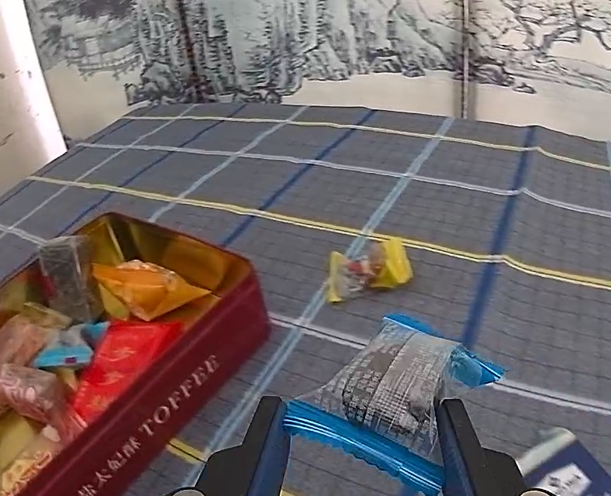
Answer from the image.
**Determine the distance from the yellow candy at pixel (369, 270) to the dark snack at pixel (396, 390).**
20.9cm

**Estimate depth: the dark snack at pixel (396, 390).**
10.5cm

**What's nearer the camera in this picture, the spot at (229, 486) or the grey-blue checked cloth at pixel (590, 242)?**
the spot at (229, 486)

